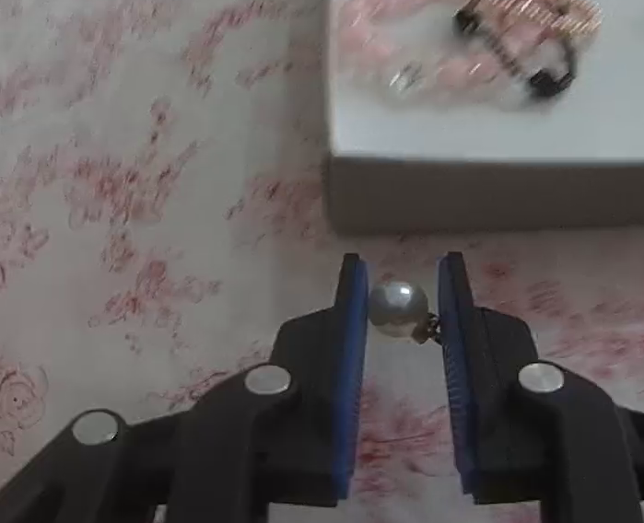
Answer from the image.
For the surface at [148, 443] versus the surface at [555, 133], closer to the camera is the surface at [148, 443].
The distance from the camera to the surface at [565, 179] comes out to 0.141 meters.
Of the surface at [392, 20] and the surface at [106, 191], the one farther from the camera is the surface at [392, 20].
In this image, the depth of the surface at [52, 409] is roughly 0.142 meters.
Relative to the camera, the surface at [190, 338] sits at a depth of 0.153 meters.
